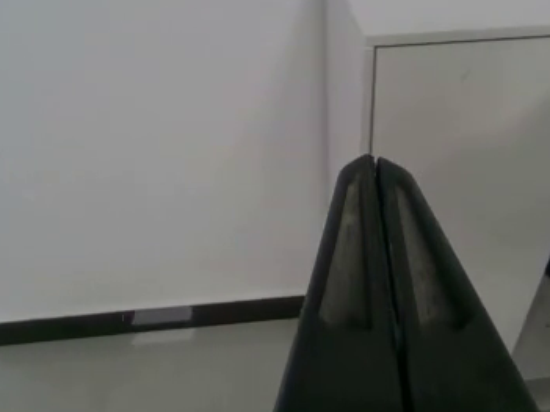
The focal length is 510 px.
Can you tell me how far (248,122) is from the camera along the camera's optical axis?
0.757 metres

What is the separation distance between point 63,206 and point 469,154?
0.636 meters

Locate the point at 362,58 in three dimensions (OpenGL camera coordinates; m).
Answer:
(0.075, 0.124, -0.422)

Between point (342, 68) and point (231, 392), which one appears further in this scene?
point (231, 392)

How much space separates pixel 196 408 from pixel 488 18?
809 mm

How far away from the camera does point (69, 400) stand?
975 mm

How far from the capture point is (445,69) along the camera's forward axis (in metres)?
0.431

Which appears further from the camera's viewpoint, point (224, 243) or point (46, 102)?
point (224, 243)

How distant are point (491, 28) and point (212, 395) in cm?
79.7

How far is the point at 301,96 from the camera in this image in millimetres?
731

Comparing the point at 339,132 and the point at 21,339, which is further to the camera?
the point at 21,339

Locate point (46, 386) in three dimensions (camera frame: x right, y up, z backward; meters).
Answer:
(-0.418, -0.333, -1.000)

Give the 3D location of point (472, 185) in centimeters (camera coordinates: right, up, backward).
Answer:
(21.0, 2.2, -52.2)

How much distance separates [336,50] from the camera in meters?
0.585

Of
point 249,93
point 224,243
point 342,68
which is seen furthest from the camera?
point 224,243

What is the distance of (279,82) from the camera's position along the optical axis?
2.347 feet

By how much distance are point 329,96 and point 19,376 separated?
795 mm

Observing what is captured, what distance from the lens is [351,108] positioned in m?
0.504

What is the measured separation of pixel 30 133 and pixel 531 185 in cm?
66.7

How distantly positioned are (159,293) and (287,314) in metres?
0.256

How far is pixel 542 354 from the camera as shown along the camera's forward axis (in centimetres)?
82.1

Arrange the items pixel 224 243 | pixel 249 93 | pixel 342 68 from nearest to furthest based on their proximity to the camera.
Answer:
pixel 342 68, pixel 249 93, pixel 224 243

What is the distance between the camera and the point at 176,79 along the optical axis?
70.8cm
